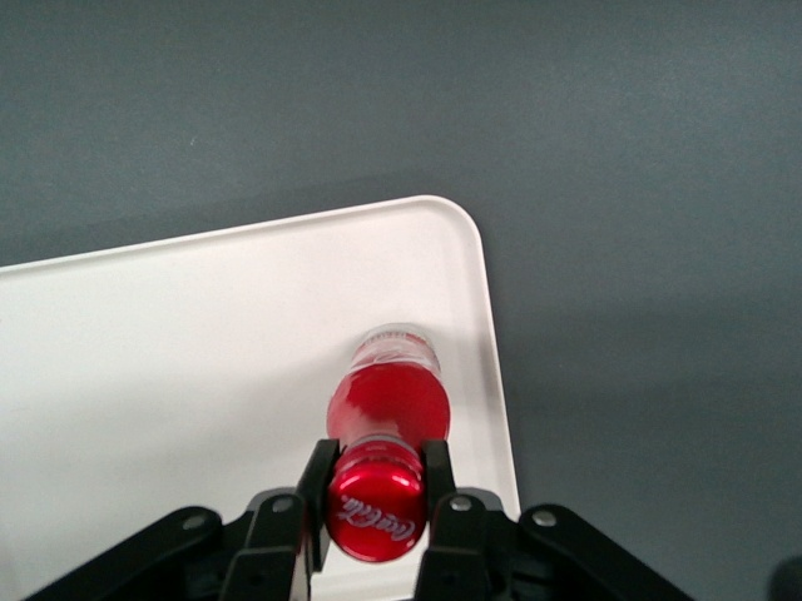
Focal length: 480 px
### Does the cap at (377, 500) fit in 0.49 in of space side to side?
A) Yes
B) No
B

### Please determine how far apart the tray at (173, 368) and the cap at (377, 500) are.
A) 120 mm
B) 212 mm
B

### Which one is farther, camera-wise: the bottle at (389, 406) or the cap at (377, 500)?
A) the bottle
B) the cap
A

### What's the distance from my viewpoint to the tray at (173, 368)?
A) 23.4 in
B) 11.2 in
B

